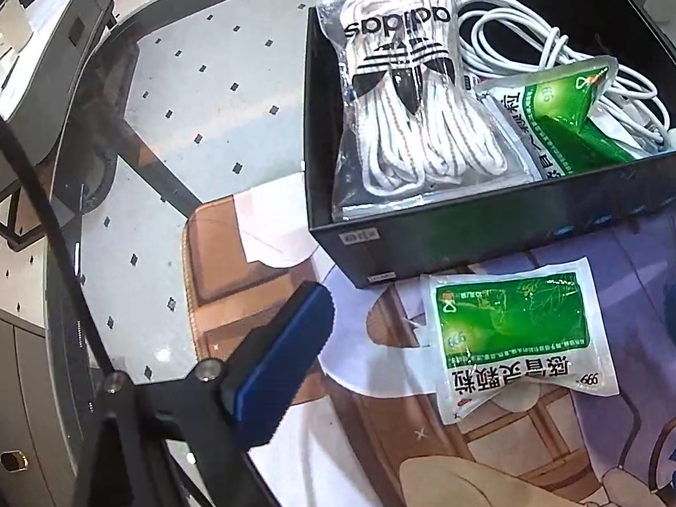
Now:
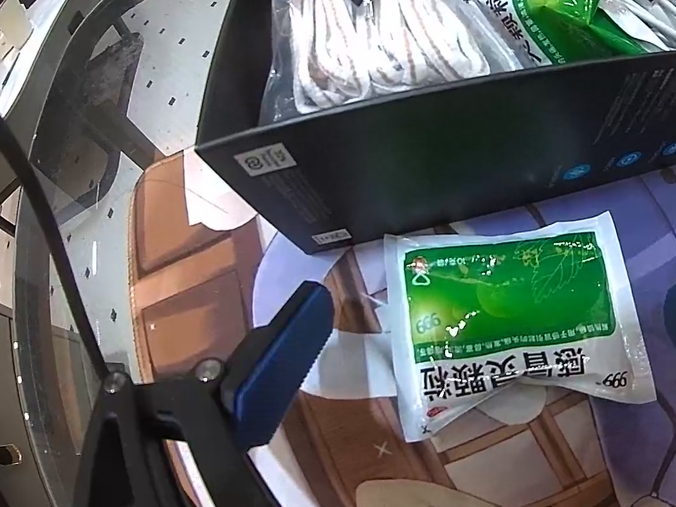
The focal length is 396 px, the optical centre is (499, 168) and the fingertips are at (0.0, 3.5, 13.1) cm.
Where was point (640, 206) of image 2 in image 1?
[611, 251]
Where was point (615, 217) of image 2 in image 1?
[590, 261]
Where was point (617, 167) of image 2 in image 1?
[594, 225]
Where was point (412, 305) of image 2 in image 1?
[444, 326]
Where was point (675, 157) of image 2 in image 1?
[639, 214]
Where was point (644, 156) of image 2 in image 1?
[615, 216]
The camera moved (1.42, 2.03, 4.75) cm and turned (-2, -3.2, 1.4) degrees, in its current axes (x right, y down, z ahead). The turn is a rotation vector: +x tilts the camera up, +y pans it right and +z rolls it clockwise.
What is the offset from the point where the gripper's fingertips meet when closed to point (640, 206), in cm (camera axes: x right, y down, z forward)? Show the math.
Match in image 1: (611, 251)
Lens distortion: too large to triangulate
Estimated depth ≈ 15.0 cm
Right of the camera ≈ 5.6 cm
Down from the camera ≈ 1.5 cm
Offset = (right, down, depth) - fingertips = (5.6, 1.5, 15.0) - (0.0, 3.5, 13.1) = (5.6, -2.0, 1.9) cm
Between the fingers? no
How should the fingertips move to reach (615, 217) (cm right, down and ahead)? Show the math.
Match in image 1: (590, 261)
Lens distortion: too large to triangulate
Estimated depth ≈ 14.7 cm
Right of the camera = (x - centre x) * depth / focal length = (615 - 499) * 14.7 / 396 = 4.3 cm
Down from the camera = (y - centre y) * depth / focal length = (217 - 168) * 14.7 / 396 = 1.8 cm
Offset = (right, down, depth) - fingertips = (4.3, 1.8, 14.7) - (0.0, 3.5, 13.1) = (4.3, -1.7, 1.6) cm
Between the fingers? no
